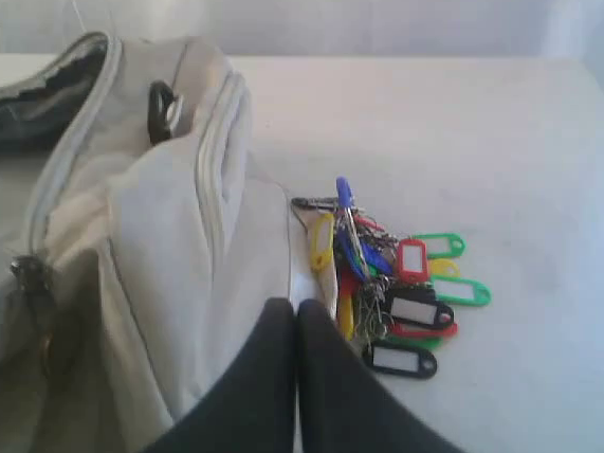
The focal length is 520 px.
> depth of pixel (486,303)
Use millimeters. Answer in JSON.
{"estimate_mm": 384}
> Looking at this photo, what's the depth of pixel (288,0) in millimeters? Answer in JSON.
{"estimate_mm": 741}
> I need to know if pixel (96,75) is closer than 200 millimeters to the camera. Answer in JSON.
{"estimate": false}
